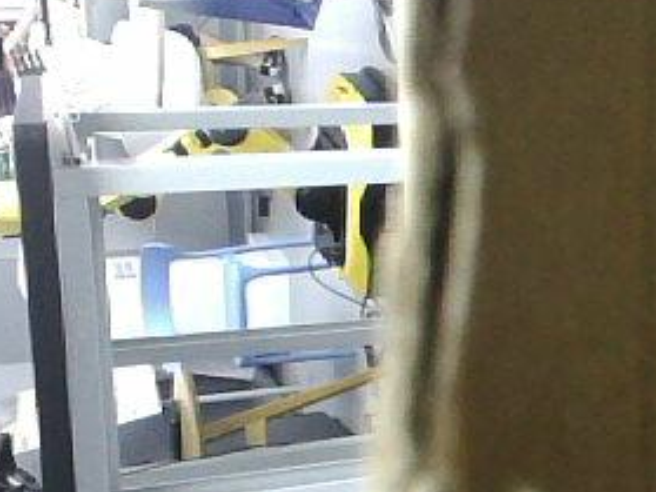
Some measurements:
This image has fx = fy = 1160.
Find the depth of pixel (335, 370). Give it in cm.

about 365.4 centimeters

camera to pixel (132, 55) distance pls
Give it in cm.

about 292.4 centimeters

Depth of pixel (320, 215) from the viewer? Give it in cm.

about 325.6 centimeters

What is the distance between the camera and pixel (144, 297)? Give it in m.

about 3.650 meters

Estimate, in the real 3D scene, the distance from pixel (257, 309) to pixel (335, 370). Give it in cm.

about 31.1 centimeters

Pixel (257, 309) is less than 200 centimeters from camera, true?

nope

